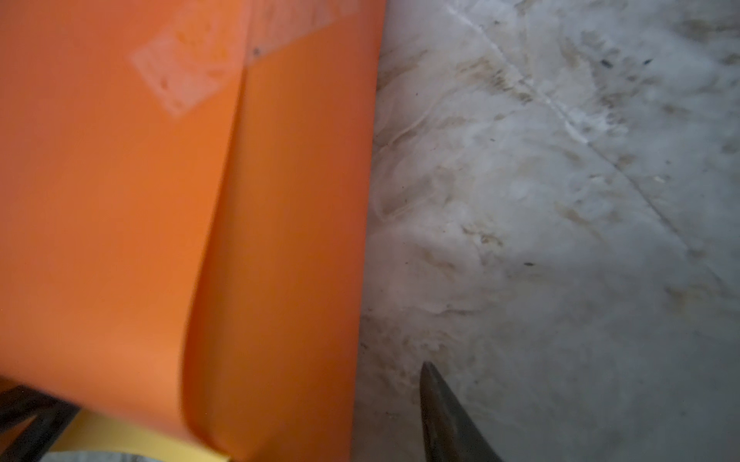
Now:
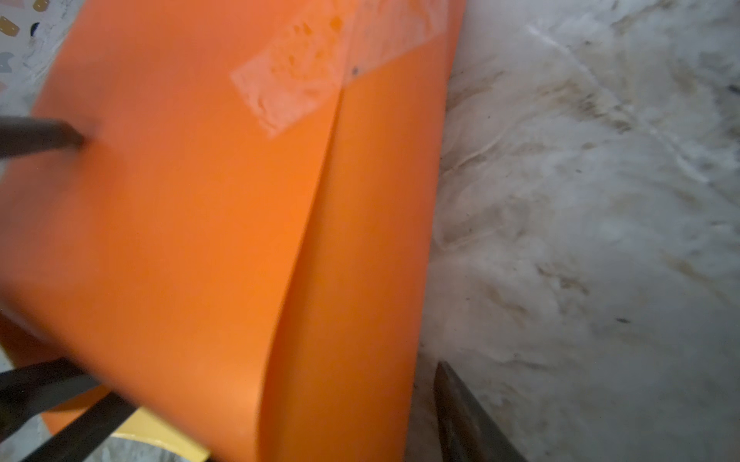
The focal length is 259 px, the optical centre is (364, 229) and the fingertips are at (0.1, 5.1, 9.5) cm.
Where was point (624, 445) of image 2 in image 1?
[531, 363]
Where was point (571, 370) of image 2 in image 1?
[491, 311]
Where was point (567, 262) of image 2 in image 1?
[485, 221]
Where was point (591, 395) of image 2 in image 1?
[507, 328]
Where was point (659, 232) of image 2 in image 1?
[553, 188]
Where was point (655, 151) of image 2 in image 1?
[549, 119]
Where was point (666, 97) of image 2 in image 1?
[557, 71]
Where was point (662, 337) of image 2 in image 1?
[557, 273]
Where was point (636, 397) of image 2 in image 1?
[539, 324]
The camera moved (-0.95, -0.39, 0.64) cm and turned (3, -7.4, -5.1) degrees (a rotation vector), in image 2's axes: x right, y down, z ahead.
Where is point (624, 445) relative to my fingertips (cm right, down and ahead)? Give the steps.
Match in image 1: (531, 363)
Lens distortion: small
Corrected for the turn = (531, 363) rotated by (-3, 7.4, 5.1) degrees = (574, 413)
Parallax in x = 574 - 624 = -50 px
Pixels from centre = 574 - 364 = 210 px
Depth = (focal length * move right - pixels from centre * move ahead) / parallax = (259 * (-0.95) - 210 * 0.64) / (-50) = (-246.05 - 134.4) / (-50) = -380.45 / (-50) = 7.6 cm
Right of the camera: about 7.6 cm
Down from the camera: about 5.9 cm
From the fingertips = (right, down, depth) - fingertips = (7.6, 5.9, 7.6) - (0.1, 5.1, 9.5) = (7.5, 0.8, -1.9) cm
Between the fingers? no
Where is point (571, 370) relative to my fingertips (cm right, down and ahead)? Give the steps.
Match in image 1: (491, 311)
Lens distortion: small
Corrected for the turn = (491, 311) rotated by (-3, 7.4, 5.1) degrees = (529, 347)
Parallax in x = 529 - 571 = -42 px
Pixels from centre = 529 - 364 = 165 px
Depth = (focal length * move right - pixels from centre * move ahead) / parallax = (259 * (-0.95) - 165 * 0.64) / (-42) = (-246.05 - 105.6) / (-42) = -351.65 / (-42) = 8.4 cm
Right of the camera: about 6.7 cm
Down from the camera: about 4.3 cm
From the fingertips = (right, down, depth) - fingertips = (6.7, 4.3, 8.4) - (0.1, 5.1, 9.5) = (6.6, -0.8, -1.1) cm
Between the fingers? no
